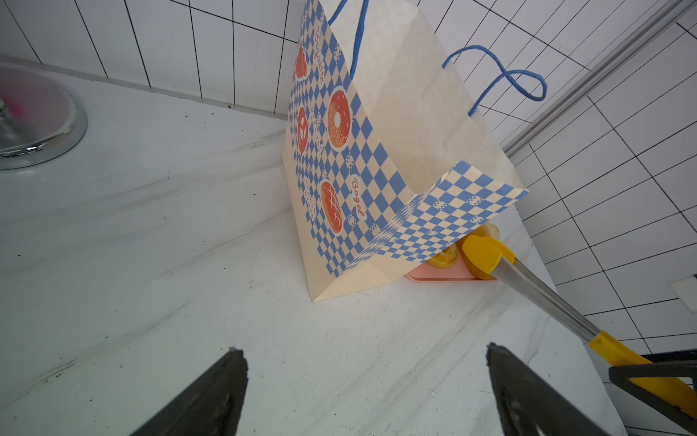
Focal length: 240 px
Looking through the camera, the point at (403, 194) is about 159 millimeters away.
The difference in camera distance, the point at (613, 39) minus the point at (431, 305), is 103 millimeters.
Going straight from the point at (94, 366) to the point at (431, 305) covers 462 millimeters.
